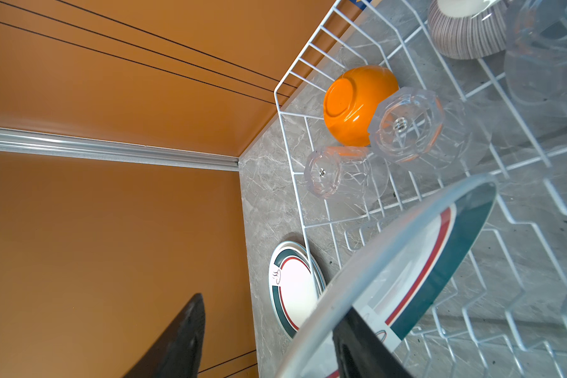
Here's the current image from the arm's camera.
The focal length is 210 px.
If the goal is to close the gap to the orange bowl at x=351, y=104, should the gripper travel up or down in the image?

Up.

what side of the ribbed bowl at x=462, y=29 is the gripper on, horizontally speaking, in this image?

Left.

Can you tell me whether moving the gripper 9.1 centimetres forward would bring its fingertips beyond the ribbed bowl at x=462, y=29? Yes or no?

No.

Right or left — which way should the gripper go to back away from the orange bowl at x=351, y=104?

Left.

